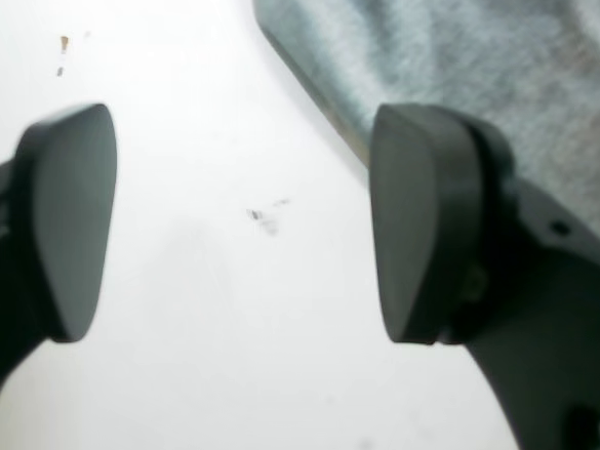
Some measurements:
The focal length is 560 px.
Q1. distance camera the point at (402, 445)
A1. around 18.7cm

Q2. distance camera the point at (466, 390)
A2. around 19.5cm

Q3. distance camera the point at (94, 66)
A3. around 24.0cm

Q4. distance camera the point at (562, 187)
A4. around 21.7cm

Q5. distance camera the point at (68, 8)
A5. around 25.3cm

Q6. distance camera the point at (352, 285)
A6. around 20.7cm

